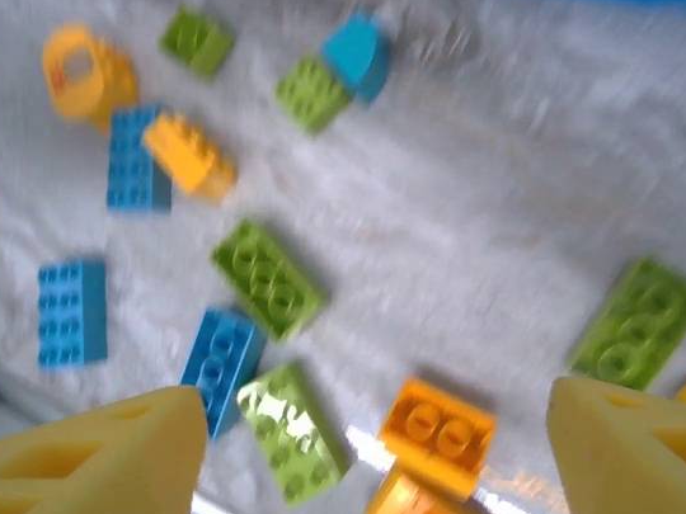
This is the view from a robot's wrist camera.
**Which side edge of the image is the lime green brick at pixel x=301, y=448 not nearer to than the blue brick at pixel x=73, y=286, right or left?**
Left.

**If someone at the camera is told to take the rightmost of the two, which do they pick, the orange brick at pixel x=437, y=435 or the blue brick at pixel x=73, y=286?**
The orange brick.

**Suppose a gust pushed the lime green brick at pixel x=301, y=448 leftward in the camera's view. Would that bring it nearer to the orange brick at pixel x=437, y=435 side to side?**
No.

